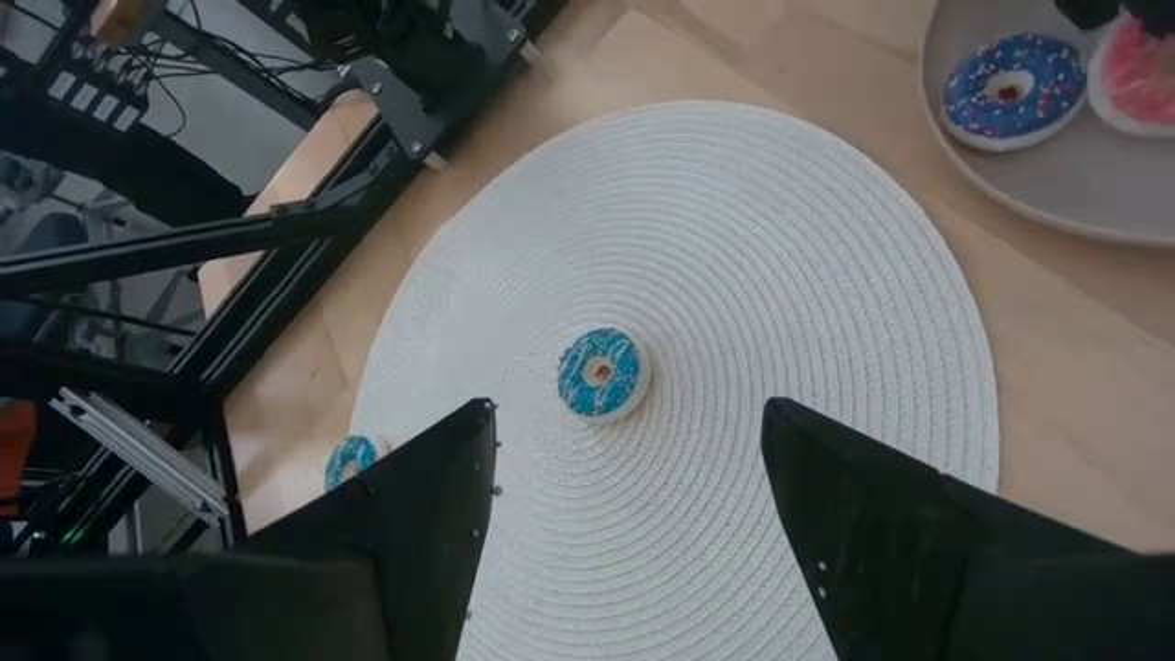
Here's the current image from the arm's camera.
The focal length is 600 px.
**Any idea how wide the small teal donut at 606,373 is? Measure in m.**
0.048 metres

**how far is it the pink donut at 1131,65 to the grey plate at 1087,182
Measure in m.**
0.042 metres

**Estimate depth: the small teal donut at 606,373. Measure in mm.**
296 millimetres

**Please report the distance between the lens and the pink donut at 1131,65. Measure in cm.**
21.6 centimetres

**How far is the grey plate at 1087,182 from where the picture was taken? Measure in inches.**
8.8 inches

